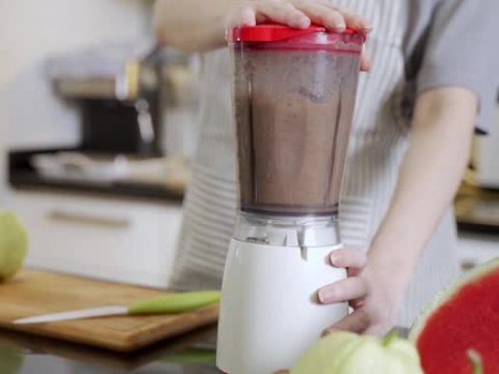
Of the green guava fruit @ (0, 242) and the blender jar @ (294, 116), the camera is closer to the blender jar.
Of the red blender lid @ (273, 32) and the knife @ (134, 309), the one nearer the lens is the red blender lid.
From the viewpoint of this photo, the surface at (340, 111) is 1.23 m away.
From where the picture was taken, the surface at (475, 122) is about 1.53 m away.
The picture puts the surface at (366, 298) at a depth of 1.26 m.
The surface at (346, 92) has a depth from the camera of 1.23 m.
